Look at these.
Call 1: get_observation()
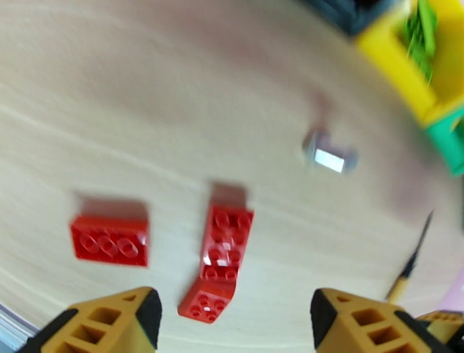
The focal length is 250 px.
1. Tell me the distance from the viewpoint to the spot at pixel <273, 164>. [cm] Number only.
19.0
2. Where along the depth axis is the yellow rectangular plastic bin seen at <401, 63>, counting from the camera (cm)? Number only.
14.2
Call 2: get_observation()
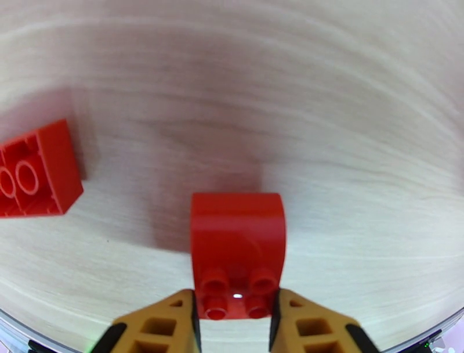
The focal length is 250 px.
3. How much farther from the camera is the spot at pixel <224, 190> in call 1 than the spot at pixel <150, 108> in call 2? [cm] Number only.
10.7
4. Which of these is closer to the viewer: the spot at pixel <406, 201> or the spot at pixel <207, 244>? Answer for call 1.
spot at pixel <207, 244>
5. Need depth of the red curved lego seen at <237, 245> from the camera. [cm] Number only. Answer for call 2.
7.7
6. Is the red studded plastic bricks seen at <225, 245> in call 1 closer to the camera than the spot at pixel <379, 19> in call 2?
nope
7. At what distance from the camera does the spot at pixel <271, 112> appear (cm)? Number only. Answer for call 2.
8.5
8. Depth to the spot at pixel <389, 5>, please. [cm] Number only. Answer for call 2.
6.6
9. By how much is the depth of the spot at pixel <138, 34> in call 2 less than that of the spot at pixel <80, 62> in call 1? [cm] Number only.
6.8
